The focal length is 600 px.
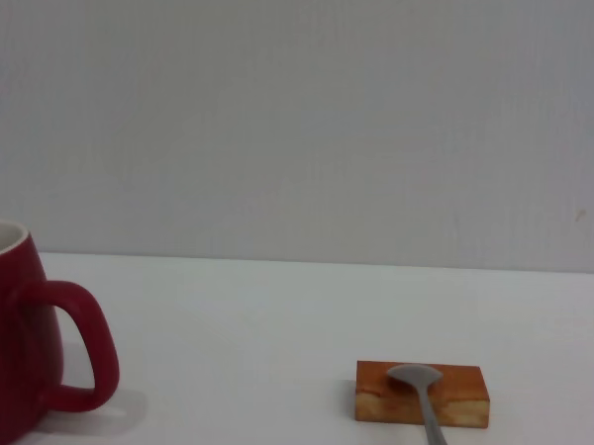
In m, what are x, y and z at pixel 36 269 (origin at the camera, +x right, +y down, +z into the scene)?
(-0.118, 0.021, 0.275)

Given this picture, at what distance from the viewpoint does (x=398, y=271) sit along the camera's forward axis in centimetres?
46.8

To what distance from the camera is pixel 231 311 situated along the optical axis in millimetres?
400

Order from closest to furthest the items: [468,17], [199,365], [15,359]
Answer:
[15,359] → [199,365] → [468,17]

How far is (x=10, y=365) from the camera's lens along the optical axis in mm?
258

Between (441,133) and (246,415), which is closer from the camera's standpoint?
(246,415)

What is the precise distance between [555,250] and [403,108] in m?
0.162

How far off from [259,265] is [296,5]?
0.199m

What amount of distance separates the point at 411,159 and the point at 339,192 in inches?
2.38

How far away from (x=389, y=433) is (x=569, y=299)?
0.684 feet

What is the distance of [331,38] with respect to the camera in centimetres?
42.7

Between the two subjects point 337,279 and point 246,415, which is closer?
point 246,415

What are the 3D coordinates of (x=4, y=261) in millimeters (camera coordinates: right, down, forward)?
(-122, 16, 254)

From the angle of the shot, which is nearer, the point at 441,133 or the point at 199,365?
the point at 199,365

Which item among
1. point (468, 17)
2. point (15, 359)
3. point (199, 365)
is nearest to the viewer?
point (15, 359)

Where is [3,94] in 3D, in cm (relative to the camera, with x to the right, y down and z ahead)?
(-22.8, -10.0, 47.4)

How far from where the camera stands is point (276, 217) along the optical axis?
47.8cm

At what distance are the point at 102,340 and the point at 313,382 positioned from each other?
114 mm

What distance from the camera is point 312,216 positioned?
0.475 metres

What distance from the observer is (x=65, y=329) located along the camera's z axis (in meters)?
0.378

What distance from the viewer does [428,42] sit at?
0.420 m

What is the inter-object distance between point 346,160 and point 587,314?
0.197 meters

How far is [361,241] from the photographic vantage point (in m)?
0.476
